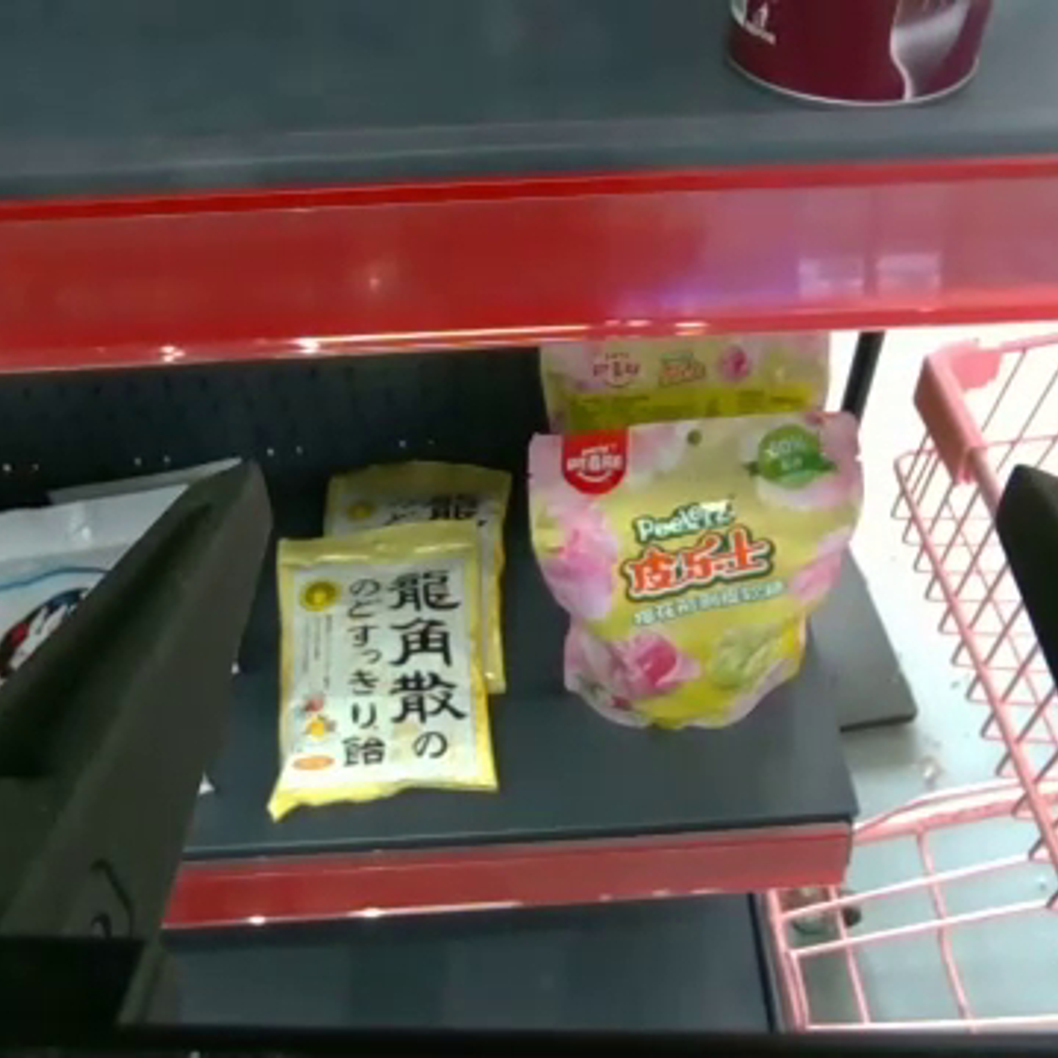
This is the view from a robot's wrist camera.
For my lab report, what is the width of the yellow bag near column 389, row 674, in inches? Just the number.
4.8
What is the true 3D distance from the yellow bag near column 389, row 674 to the pink bag near column 692, row 574, in inches? Just the number.
7.8
Estimate how far from the lens the pink bag near column 692, row 574 is. (in inches) Just the number.
20.0
